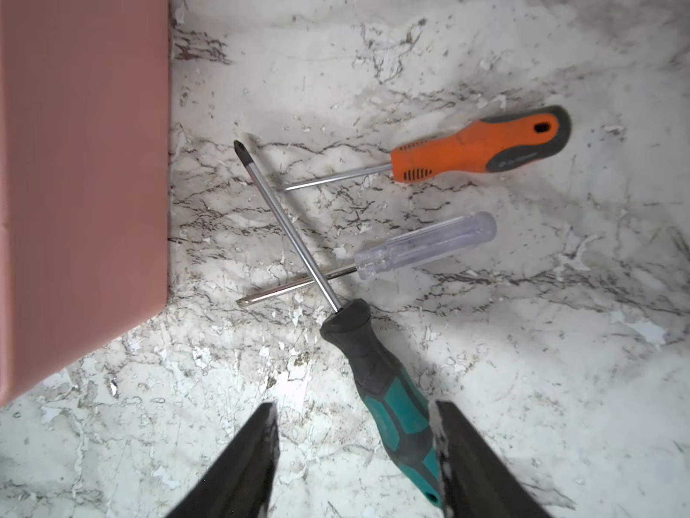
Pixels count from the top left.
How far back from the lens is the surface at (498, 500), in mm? 61 millimeters
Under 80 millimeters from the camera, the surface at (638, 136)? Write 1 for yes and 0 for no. 0
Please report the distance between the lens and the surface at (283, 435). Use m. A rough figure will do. 0.17 meters
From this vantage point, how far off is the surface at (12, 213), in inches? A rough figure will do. 3 inches
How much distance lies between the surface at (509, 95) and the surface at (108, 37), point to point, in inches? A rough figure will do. 7 inches
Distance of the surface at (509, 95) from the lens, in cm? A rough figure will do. 15 centimeters
